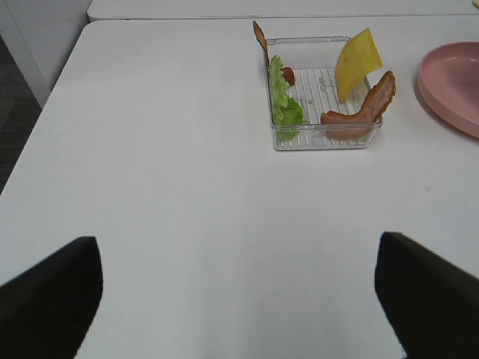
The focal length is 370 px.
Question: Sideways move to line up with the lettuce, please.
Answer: 69 mm to the right

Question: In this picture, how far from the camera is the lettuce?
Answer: about 478 mm

